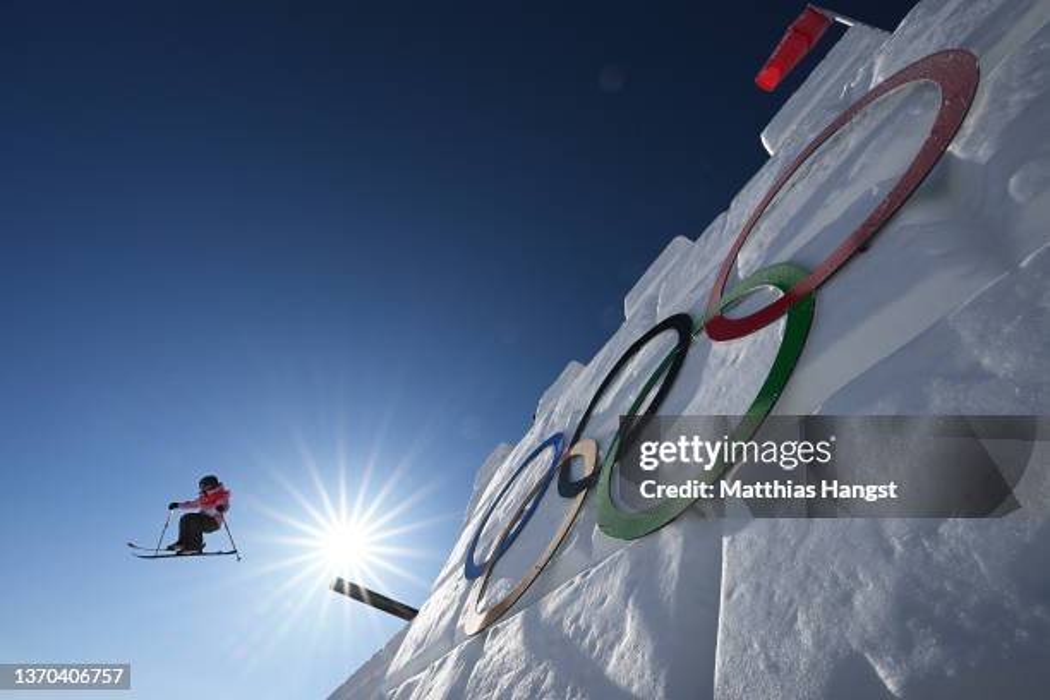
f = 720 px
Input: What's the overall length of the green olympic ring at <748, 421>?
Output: Approximately 1.38 meters.
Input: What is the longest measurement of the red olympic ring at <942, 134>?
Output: Approximately 1.57 meters.
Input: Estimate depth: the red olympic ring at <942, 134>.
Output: Approximately 2.83 meters.
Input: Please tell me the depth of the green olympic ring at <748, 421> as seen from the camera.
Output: Approximately 2.86 meters.
